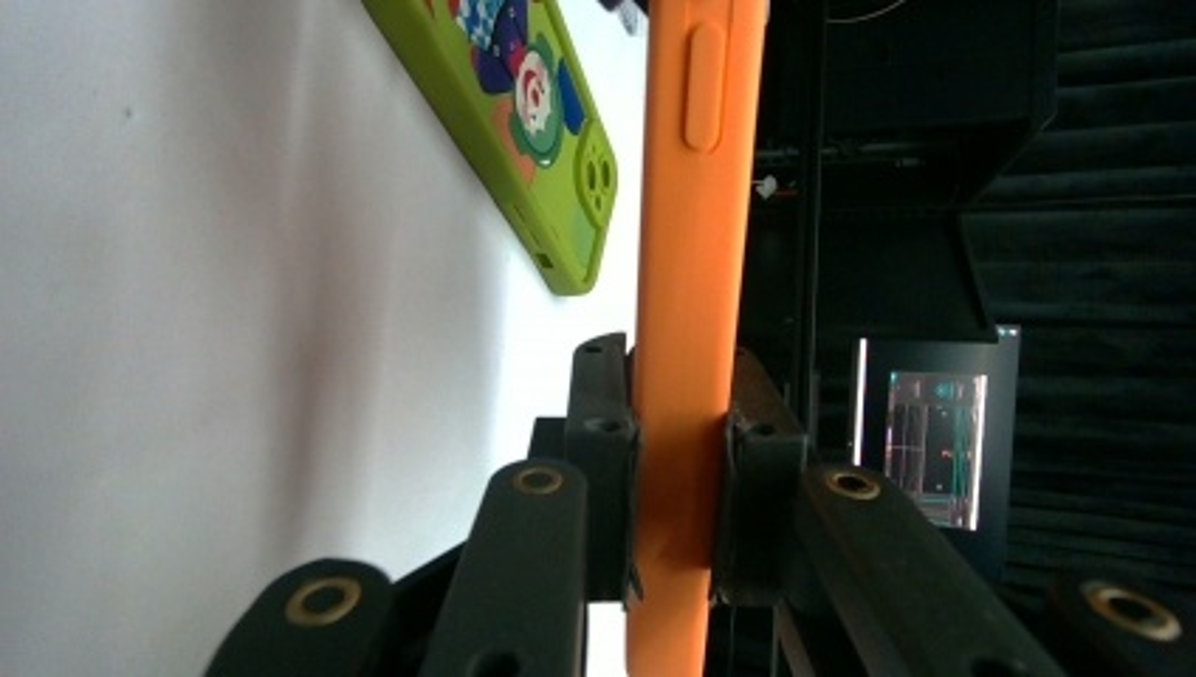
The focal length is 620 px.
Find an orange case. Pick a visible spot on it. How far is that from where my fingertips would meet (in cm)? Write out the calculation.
Where the fingertips would meet: pixel (646, 374), depth: about 11.2 cm
Orange case: pixel (703, 32), depth: about 6.8 cm
Forward = object depth - fingertip depth = 6.8 - 11.2 = -4.4 cm
Right of the fingertips: about 0.3 cm
Down from the fingertips: about -4.0 cm
Straight-line distance = sqrt(forward^2 + right^2 + down^2) = sqrt((-4.4)^2 + 0.3^2 + (-4.0)^2) = 6.0 cm
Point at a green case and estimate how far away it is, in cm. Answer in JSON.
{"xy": [483, 49], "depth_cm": 17.5}
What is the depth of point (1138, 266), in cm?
208.9
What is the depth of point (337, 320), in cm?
14.1
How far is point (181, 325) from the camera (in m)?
0.11
